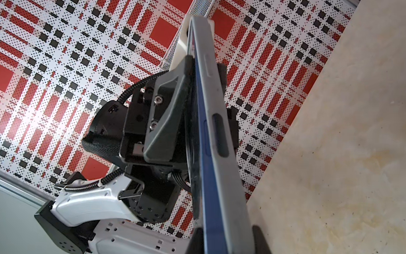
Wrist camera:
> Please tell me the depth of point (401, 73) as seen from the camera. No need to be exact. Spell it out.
thirty-five centimetres
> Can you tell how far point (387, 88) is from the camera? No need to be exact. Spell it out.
thirty-six centimetres
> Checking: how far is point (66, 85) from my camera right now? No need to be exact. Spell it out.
seventy-four centimetres
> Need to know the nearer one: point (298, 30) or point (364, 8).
point (364, 8)
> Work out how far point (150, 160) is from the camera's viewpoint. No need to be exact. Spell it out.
eighteen centimetres
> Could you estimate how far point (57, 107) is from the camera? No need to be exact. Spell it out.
seventy-five centimetres
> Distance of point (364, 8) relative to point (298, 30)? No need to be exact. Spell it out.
eighteen centimetres
